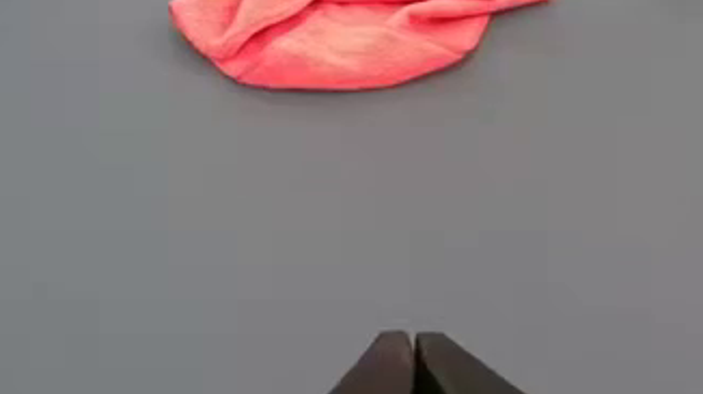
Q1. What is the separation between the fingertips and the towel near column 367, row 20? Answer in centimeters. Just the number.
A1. 42.7

